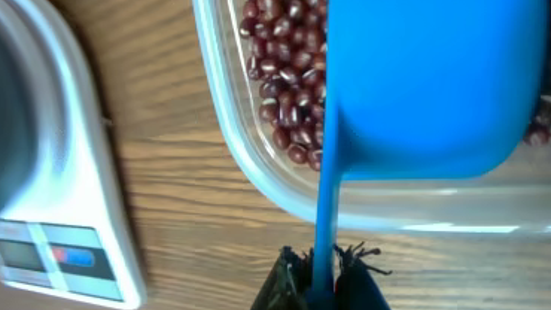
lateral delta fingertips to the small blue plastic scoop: Maybe 2.1 cm right.
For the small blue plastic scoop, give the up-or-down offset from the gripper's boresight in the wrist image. I'd say 4.6 cm up.
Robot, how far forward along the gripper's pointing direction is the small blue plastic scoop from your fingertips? Still 2.5 cm.
